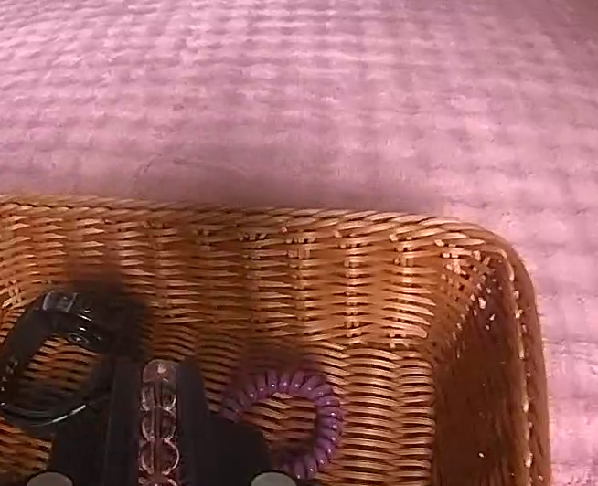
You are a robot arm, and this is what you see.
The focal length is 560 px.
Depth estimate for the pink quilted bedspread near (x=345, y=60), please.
47.8 cm.
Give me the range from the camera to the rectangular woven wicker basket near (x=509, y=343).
20.8 cm.
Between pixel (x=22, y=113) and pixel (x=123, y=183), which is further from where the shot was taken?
Pixel (x=22, y=113).
